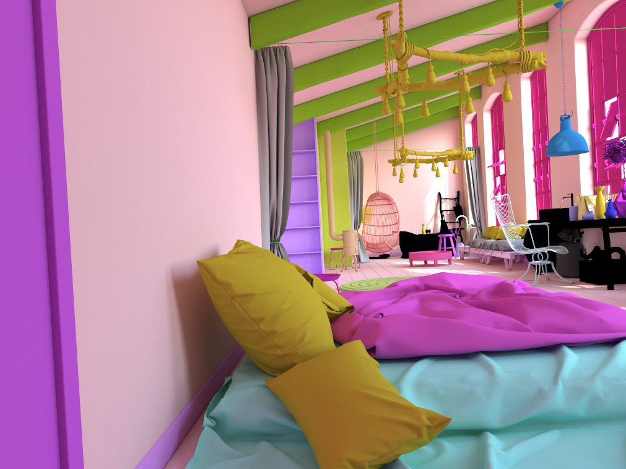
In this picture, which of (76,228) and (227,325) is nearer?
(76,228)

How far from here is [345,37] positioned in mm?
6735

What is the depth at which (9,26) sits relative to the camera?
4.05 ft

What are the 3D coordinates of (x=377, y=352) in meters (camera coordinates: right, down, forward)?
(0.29, 0.54, 2.49)

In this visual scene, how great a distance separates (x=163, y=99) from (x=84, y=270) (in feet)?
3.53

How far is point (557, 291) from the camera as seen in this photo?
6379 millimetres

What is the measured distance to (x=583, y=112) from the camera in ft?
27.2

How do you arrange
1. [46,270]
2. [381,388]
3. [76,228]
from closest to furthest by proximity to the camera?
[46,270], [76,228], [381,388]

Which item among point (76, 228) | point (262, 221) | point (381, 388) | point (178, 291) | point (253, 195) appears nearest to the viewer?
point (76, 228)

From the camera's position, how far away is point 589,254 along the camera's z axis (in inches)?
289

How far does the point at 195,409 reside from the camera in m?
2.53

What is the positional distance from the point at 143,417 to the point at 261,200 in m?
3.72

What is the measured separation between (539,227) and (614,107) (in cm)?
194

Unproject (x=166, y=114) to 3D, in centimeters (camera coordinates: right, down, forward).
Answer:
(-63, -52, 237)

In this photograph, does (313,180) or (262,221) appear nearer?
(262,221)

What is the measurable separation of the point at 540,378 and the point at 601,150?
6888 millimetres

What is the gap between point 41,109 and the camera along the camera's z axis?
1.34 metres

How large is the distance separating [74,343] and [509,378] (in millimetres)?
1694

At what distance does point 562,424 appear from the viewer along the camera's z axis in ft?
7.27

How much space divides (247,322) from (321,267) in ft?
26.3

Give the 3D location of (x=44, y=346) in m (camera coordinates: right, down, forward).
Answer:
(-0.64, 0.27, 1.30)

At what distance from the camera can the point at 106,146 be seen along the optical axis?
170cm

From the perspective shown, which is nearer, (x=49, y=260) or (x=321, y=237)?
(x=49, y=260)
